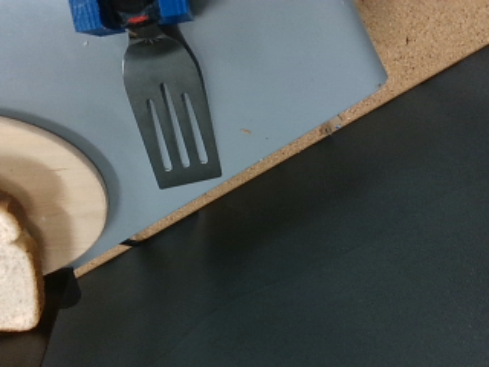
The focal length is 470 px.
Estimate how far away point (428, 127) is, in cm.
49.7
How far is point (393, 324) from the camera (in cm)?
35.1
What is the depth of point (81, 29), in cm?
20.3
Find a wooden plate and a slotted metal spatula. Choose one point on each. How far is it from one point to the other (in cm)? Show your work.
Wooden plate: pixel (55, 181), depth ≈ 27.5 cm
Slotted metal spatula: pixel (164, 81), depth ≈ 26.6 cm
Offset in the image plane ≈ 8.6 cm
Depth offset = 27.5 − 26.6 = 0.9 cm
Distance = √(offset in the image plane² + depth offset²) = √(8.6² + 0.9²) = 8.6 cm
